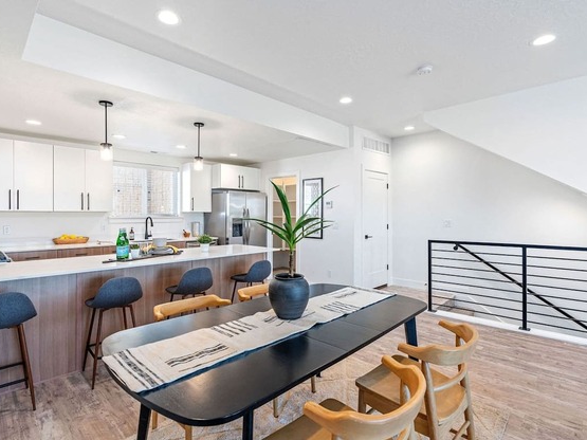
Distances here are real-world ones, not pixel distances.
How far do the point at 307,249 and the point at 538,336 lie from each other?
11.3 feet

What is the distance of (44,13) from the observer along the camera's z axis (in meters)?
2.16

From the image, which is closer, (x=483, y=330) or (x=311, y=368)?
(x=311, y=368)

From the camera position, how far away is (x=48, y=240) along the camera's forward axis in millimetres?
4563

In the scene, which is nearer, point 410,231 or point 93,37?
point 93,37

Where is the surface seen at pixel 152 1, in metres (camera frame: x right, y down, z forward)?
(-0.92, -1.43, 2.04)

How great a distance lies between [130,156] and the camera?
17.8 feet

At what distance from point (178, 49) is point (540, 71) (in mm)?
3570

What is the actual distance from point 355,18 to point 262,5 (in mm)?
686

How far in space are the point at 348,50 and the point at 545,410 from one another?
3074 mm

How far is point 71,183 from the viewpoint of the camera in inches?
179

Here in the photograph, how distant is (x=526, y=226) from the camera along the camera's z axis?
4704 mm

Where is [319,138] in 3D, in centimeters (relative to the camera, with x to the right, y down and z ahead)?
(38, -120, 472)

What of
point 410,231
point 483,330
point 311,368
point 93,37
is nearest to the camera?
point 311,368

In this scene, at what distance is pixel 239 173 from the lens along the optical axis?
6379 millimetres

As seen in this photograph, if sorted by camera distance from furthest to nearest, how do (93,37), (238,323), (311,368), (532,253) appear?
(532,253), (93,37), (238,323), (311,368)

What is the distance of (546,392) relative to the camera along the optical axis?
2.46 m

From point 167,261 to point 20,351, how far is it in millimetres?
1263

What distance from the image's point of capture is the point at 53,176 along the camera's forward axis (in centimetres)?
439

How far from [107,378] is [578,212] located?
5.65m

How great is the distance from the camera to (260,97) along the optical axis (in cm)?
381

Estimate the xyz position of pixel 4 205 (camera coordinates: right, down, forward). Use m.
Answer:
(-3.79, -0.19, 4.00)

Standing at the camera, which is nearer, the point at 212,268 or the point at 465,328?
the point at 465,328
